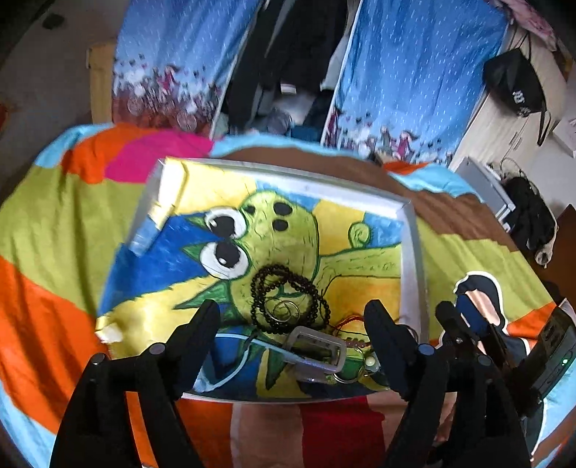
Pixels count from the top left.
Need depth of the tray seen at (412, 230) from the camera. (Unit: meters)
Looks like 0.289 m.
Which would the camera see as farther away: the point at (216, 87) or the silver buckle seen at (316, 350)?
The point at (216, 87), I'd say.
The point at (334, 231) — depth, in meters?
0.287 m from the camera.
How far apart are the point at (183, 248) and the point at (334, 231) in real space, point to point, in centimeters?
I get 18.7 cm.
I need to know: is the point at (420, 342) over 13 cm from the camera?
yes
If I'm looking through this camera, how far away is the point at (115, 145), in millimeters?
About 341 mm from the camera.
